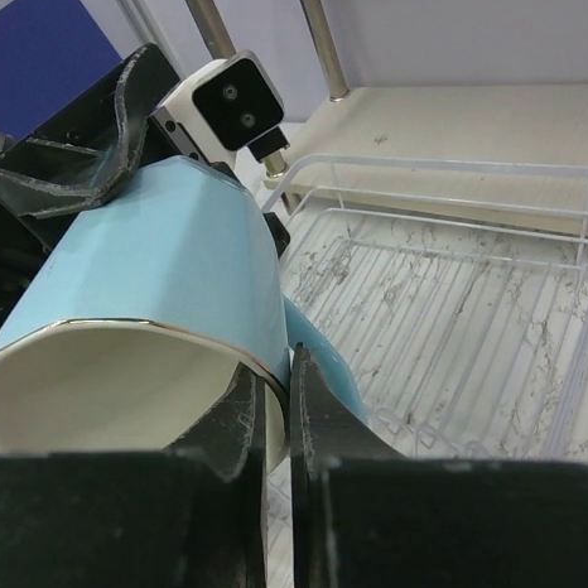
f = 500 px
- Is the dish rack at pixel [457, 278] leftwards compared to the claw? True or false?
- False.
- Estimate how much forward motion is left before the fingertips draw even with the dish rack at pixel [457, 278]. (Unit: mm)
- I'd say 250 mm.
- In this wrist-cam shot, is the light blue cup at pixel [202, 271] right of the fingers? True or false?
- False.
- Depth reading at the light blue cup at pixel [202, 271], in mm?
- About 132 mm.
